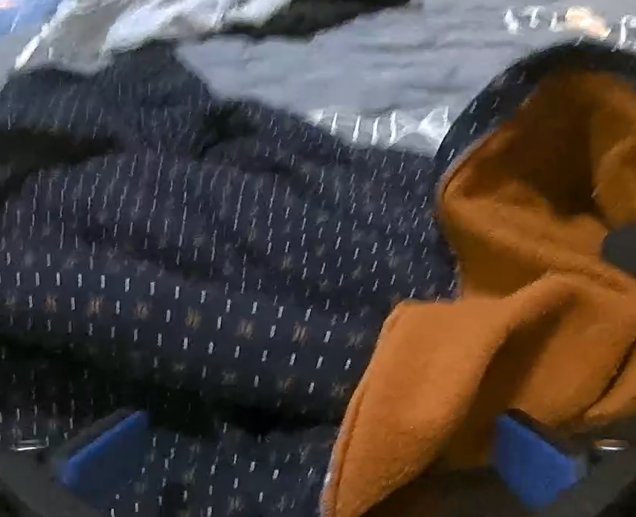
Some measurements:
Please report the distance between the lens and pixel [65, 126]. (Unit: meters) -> Pixel [65, 126] sits about 0.268 meters away.
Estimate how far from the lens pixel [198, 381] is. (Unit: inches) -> 7.7 inches, roughly.
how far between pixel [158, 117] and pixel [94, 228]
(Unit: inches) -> The distance is about 4.9 inches.
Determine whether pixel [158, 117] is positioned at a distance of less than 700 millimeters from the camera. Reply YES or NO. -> YES
